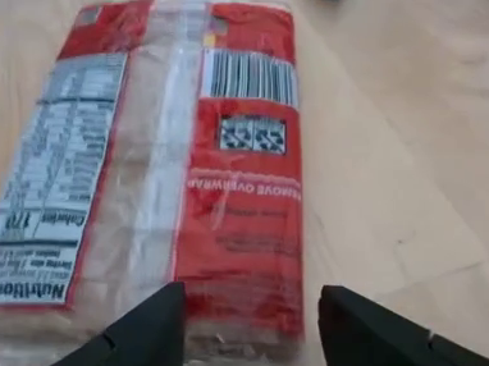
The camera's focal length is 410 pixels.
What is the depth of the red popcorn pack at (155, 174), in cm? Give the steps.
Real size: about 9.8 cm
Endpoints: (12, 165), (301, 184)
Apparent size = sqrt((301 - 12)^2 + (184 - 165)^2) = 290 px
Depth = focal length * real size / apparent size = 410 * 9.8 / 290 = 13.9 cm
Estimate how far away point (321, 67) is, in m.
0.18
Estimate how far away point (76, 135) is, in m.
0.14
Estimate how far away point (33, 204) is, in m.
0.13
